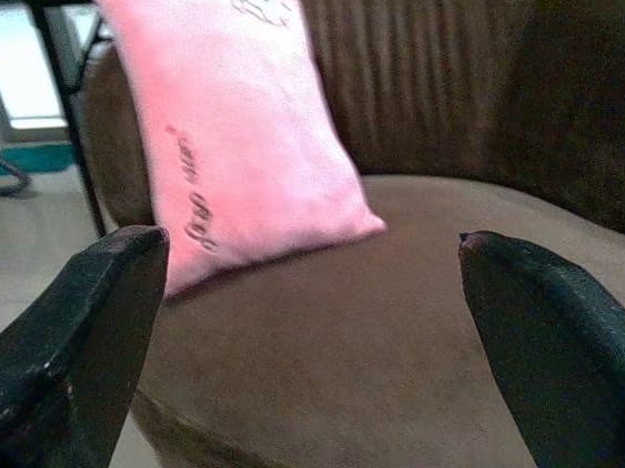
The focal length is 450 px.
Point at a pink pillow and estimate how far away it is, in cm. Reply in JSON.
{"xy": [254, 180], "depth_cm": 47.5}
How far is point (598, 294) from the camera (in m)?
0.068
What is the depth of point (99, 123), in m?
0.585
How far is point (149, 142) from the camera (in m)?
0.502
